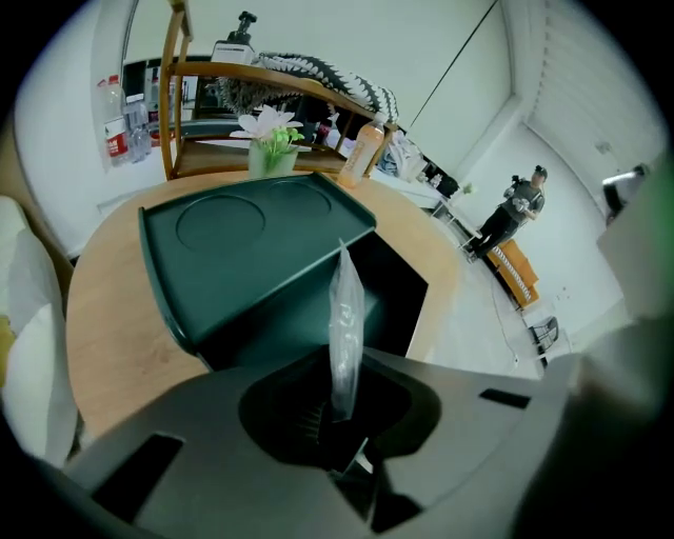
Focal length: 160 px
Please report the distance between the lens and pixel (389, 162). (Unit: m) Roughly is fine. 1.04 metres.
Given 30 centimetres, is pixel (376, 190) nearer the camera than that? No.
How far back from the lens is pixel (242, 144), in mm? 439 millimetres.
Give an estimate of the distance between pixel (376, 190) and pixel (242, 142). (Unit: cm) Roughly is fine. 53 centimetres.
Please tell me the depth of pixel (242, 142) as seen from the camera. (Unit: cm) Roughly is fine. 44 centimetres.
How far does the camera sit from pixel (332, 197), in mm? 230 millimetres.
